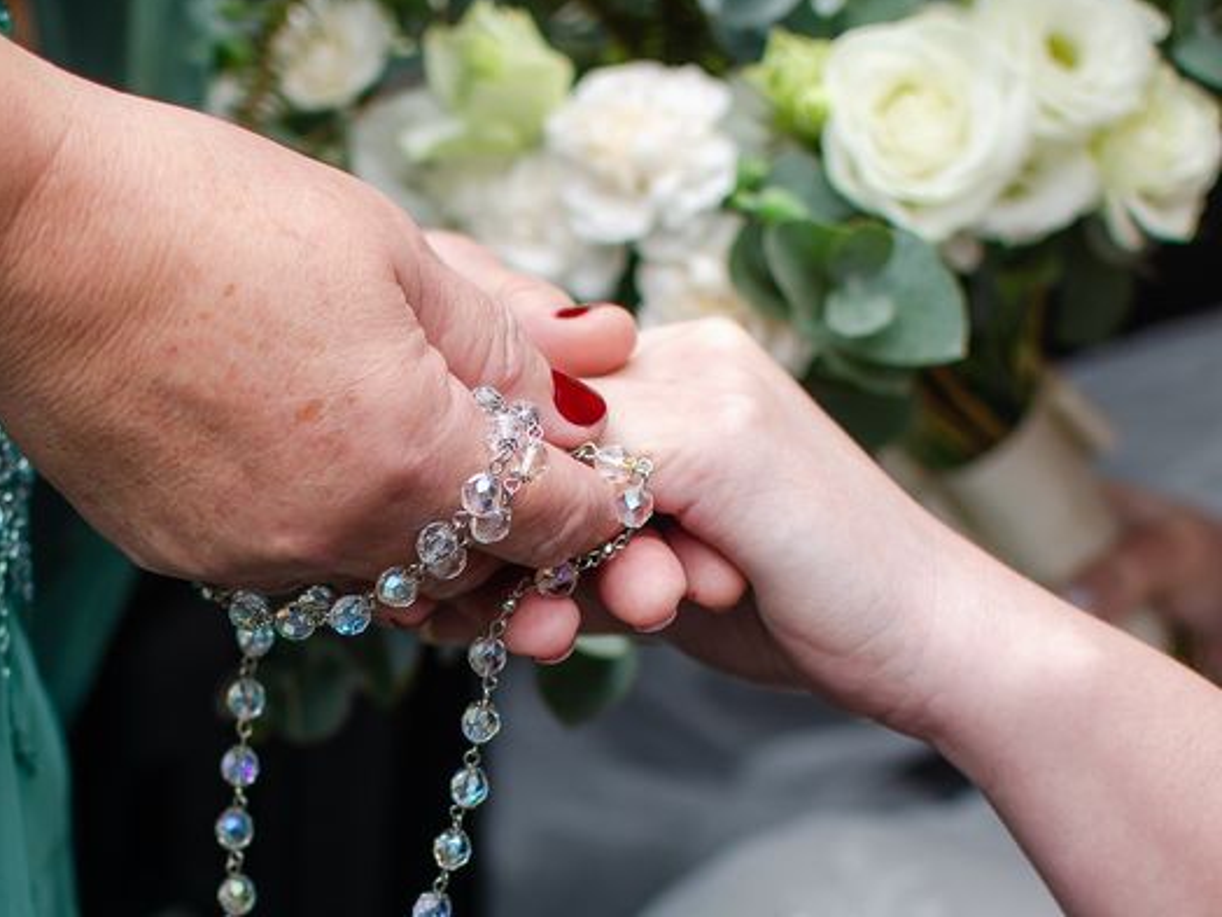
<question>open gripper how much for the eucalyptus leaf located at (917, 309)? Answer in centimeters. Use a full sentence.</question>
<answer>Measured across, the eucalyptus leaf located at (917, 309) comes to 4.0 cm.</answer>
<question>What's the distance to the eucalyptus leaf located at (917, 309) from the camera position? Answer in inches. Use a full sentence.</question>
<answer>The z-distance from the camera to the eucalyptus leaf located at (917, 309) is 35.2 in.</answer>
